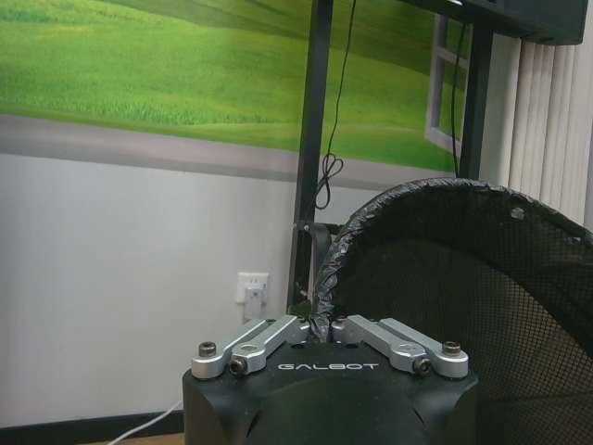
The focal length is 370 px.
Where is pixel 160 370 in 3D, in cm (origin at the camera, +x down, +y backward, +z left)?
(37.2, -94.6, 35.9)

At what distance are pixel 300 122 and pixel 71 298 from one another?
28.95 inches

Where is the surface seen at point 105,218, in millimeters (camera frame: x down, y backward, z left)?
(-24, -877, 468)

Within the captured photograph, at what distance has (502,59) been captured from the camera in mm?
1101

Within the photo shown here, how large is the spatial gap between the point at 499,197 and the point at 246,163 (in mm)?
799

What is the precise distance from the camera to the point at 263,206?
99.9cm

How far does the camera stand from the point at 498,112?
1109 mm

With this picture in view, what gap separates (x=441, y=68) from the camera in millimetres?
1148

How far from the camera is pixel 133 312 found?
3.002 ft

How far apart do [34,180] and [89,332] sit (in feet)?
1.251

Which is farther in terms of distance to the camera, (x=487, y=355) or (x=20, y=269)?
(x=20, y=269)

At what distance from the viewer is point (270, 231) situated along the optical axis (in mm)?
1011

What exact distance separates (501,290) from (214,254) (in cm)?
79.7

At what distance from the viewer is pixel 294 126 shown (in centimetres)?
101.0

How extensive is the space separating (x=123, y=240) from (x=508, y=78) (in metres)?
1.176

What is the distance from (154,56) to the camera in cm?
88.2

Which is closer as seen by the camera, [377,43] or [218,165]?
[218,165]

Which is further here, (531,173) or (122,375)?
(531,173)

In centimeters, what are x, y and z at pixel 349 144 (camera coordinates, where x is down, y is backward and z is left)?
(-24.6, -106.7, -15.2)

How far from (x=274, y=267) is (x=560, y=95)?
1.032 metres

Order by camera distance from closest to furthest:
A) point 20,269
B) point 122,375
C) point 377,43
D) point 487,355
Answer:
point 487,355 → point 20,269 → point 122,375 → point 377,43

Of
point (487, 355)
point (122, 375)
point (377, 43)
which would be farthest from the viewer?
point (377, 43)

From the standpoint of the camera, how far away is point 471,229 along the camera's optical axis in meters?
0.257
